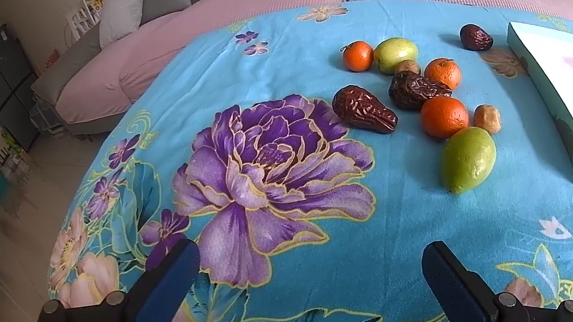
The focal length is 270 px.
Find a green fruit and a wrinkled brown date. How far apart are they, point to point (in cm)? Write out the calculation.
Green fruit: pixel (468, 159), depth: about 14.9 cm
Wrinkled brown date: pixel (353, 104), depth: about 20.3 cm
Difference in the image plane: about 7.9 cm
Depth difference = 20.3 - 14.9 = 5.4 cm
Straight-line distance = sqrt(difference in the image plane^2 + depth difference^2) = sqrt(7.9^2 + 5.4^2) = 9.6 cm
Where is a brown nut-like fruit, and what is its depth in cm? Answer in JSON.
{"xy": [475, 39], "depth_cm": 25.0}
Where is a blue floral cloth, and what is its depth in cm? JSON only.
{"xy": [310, 314], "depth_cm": 13.4}
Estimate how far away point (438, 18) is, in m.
0.326
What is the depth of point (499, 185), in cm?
15.5
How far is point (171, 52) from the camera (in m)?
0.633
